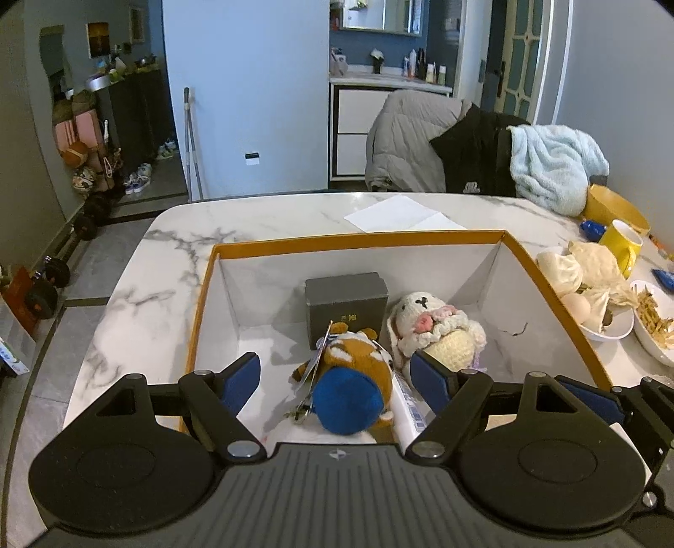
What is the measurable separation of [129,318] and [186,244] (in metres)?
0.147

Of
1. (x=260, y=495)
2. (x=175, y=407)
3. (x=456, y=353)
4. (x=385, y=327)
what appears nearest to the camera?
(x=260, y=495)

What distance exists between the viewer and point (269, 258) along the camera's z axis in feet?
0.849

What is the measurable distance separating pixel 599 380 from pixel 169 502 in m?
0.252

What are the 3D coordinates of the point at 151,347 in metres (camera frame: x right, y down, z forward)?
(-0.203, 0.069, 0.290)

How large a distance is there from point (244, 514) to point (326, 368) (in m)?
0.155

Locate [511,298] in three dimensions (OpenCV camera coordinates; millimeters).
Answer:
(164, 14, 266)

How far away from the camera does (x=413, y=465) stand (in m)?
0.055

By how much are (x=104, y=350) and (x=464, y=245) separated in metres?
0.404

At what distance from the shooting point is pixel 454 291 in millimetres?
312

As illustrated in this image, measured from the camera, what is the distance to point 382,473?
2.08 inches

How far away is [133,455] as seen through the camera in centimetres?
4.9

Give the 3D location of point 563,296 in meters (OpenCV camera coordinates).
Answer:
(0.257, 0.015, 0.291)

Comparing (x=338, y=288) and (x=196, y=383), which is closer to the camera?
(x=196, y=383)

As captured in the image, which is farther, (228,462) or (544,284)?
(544,284)

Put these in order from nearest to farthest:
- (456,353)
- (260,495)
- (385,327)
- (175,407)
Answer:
(260,495) < (175,407) < (456,353) < (385,327)

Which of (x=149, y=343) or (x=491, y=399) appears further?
(x=149, y=343)

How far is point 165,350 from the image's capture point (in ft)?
0.947

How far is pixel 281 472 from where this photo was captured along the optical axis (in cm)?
5.3

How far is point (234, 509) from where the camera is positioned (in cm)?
4.2

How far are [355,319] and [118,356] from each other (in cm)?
26.3

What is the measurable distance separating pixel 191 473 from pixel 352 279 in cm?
23.6

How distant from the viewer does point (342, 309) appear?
26.4 centimetres
